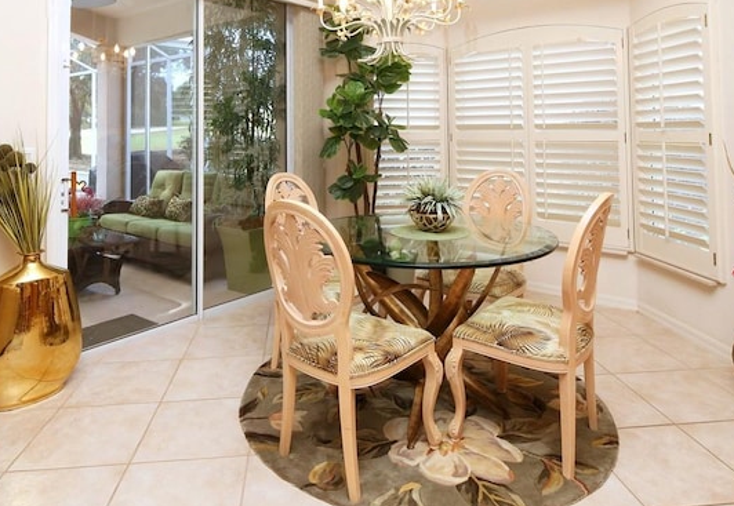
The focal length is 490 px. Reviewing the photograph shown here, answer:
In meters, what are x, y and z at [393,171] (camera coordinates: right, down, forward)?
(0.25, -0.74, 4.45)

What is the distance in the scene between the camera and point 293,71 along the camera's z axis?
413 centimetres

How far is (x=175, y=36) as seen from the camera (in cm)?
339

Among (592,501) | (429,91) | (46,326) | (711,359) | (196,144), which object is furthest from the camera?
(429,91)

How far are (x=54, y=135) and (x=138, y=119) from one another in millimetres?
610

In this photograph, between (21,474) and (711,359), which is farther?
(711,359)

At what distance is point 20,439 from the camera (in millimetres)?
2137

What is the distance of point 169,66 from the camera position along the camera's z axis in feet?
11.1

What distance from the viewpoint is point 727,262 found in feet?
9.12

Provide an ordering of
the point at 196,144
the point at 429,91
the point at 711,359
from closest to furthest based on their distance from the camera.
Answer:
the point at 711,359, the point at 196,144, the point at 429,91

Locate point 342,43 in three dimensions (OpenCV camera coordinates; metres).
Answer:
(-0.20, -1.73, 4.06)

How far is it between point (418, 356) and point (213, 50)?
113 inches

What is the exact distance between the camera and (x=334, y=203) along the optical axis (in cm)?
457

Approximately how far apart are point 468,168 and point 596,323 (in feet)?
5.47

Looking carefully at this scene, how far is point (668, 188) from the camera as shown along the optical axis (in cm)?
321

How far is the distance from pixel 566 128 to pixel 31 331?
12.2ft

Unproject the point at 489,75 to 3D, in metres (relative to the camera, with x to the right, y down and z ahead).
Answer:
(1.03, -1.50, 4.11)

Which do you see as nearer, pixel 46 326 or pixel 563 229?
pixel 46 326

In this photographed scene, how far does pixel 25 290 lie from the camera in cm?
233

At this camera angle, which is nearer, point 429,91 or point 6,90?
point 6,90

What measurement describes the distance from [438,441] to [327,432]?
48cm

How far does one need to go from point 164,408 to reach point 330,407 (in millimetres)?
786

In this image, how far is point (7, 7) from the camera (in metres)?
2.52
